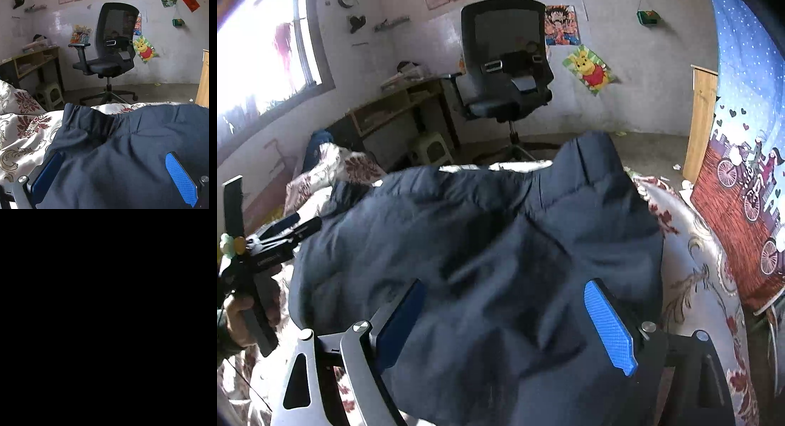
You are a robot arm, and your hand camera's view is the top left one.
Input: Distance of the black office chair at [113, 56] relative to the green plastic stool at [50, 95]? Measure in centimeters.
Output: Roughly 90.1 centimeters in a straight line.
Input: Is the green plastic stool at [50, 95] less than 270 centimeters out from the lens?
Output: Yes.
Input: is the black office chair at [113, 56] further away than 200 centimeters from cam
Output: No.
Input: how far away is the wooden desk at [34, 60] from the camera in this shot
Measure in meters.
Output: Somewhere near 0.959 meters.
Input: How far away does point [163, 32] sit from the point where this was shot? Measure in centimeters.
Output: 153.7 centimeters or so.
